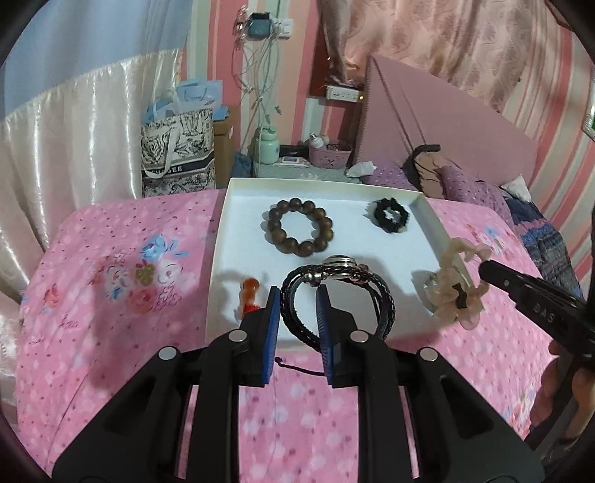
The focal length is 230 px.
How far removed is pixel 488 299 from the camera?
0.259m

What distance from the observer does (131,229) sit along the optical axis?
0.270m

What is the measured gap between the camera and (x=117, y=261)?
225mm

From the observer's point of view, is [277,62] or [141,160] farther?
[277,62]

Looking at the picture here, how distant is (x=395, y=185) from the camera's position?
90.9 cm

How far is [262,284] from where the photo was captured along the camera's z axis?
0.820 feet

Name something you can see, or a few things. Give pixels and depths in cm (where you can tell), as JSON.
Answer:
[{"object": "shallow white rectangular tray", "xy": [219, 261]}, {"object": "pale peach ruffled scrunchie", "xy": [460, 286]}, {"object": "small orange-red charm", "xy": [248, 293], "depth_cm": 23.2}, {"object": "silver metal clasp", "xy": [340, 262], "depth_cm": 13.1}, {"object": "brown wooden bead bracelet", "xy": [299, 230]}, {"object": "black fabric scrunchie", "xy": [391, 214], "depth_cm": 36.2}]

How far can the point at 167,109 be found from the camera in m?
0.599

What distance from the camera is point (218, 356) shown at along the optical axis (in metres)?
0.063

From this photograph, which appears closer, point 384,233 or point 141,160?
point 384,233

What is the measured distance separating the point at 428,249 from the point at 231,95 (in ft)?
3.116

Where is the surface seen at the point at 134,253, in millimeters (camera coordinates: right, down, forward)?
(-204, 21, 236)

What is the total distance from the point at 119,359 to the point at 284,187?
1.033ft

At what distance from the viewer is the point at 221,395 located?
1.90 inches

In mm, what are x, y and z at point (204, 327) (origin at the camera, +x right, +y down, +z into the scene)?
(-93, 91, 206)

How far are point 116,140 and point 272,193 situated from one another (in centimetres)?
37.0

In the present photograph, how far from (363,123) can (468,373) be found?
0.971 m

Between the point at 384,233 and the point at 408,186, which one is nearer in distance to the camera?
the point at 384,233
